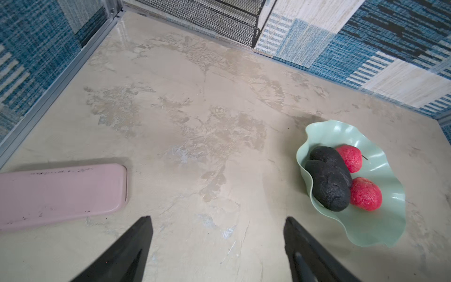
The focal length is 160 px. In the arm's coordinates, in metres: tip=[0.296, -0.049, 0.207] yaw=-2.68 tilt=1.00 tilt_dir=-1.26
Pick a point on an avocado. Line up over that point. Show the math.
Avocado: pixel (331, 191)
Where the gripper would land: (187, 230)
Error right in the image ≈ 0.238 m
Error up in the image ≈ 0.054 m
Image right, in the arm's axes = (cos(yaw), sin(yaw)) = (cos(-2.68), sin(-2.68)) = (-0.895, -0.445)
Image up, in the arm's axes = (-sin(yaw), cos(yaw)) = (0.445, -0.895)
Move = error right · image right + error up · image up = 0.238 · (-0.895, -0.445) + 0.054 · (0.445, -0.895) = (-0.189, -0.154) m
New position = tip + move = (0.296, -0.049) + (-0.189, -0.154) = (0.107, -0.203) m
Length of the move = √((-0.189)² + (-0.154)²) = 0.244 m
Lined up before moving (within 0.02 m)? 0.244 ≥ 0.02, so no
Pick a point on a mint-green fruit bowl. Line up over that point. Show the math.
Mint-green fruit bowl: pixel (378, 226)
Where the gripper would land: (187, 230)
Error right in the image ≈ 0.349 m
Error up in the image ≈ 0.004 m
Image right, in the arm's axes = (cos(yaw), sin(yaw)) = (cos(-2.68), sin(-2.68)) = (-0.895, -0.445)
Image up, in the arm's axes = (-sin(yaw), cos(yaw)) = (0.445, -0.895)
Move = error right · image right + error up · image up = 0.349 · (-0.895, -0.445) + 0.004 · (0.445, -0.895) = (-0.311, -0.159) m
New position = tip + move = (0.296, -0.049) + (-0.311, -0.159) = (-0.015, -0.208) m
Length of the move = √((-0.311)² + (-0.159)²) = 0.349 m
Lined up before moving (within 0.02 m)? 0.349 ≥ 0.02, so no
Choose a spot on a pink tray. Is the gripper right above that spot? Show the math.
Pink tray: pixel (47, 196)
Where the gripper would land: (187, 230)
Error right in the image ≈ -0.190 m
Error up in the image ≈ 0.038 m
Image right, in the arm's axes = (cos(yaw), sin(yaw)) = (cos(-2.68), sin(-2.68)) = (-0.895, -0.445)
Image up, in the arm's axes = (-sin(yaw), cos(yaw)) = (0.445, -0.895)
Move = error right · image right + error up · image up = -0.190 · (-0.895, -0.445) + 0.038 · (0.445, -0.895) = (0.187, 0.051) m
New position = tip + move = (0.296, -0.049) + (0.187, 0.051) = (0.483, 0.002) m
Length of the move = √(0.187² + 0.051²) = 0.194 m
Lined up (within 0.02 m)? 0.194 ≥ 0.02, so no
